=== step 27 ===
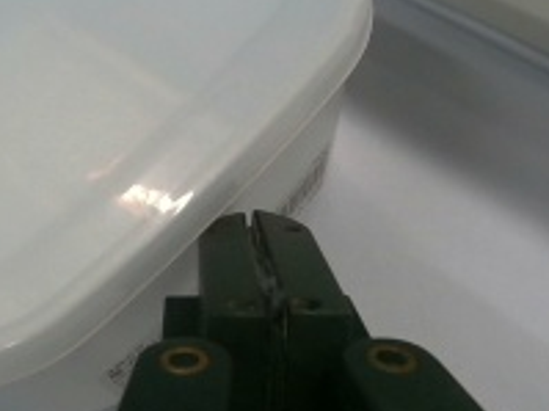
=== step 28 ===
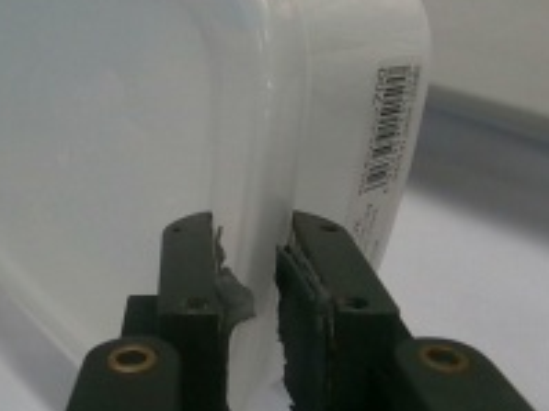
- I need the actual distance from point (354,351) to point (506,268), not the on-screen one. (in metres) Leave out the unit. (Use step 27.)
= 0.091
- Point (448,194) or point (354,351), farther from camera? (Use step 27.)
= point (448,194)
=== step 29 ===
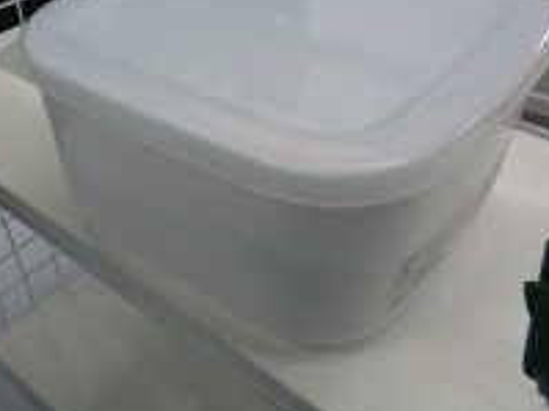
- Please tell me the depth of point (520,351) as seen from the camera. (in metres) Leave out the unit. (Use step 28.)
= 0.201
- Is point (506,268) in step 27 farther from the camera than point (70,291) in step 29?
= no
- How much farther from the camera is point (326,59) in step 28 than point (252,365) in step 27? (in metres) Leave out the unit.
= 0.038
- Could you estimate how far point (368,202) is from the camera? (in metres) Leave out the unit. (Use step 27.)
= 0.161
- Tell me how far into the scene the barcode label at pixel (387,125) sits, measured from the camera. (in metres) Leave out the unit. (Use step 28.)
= 0.146
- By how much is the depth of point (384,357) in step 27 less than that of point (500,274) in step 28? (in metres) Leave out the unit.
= 0.146
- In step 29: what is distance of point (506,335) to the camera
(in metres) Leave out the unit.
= 0.167
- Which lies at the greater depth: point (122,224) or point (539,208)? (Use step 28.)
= point (539,208)
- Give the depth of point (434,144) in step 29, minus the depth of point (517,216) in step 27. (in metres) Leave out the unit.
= -0.029
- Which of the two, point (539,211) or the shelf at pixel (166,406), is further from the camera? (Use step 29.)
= shelf at pixel (166,406)
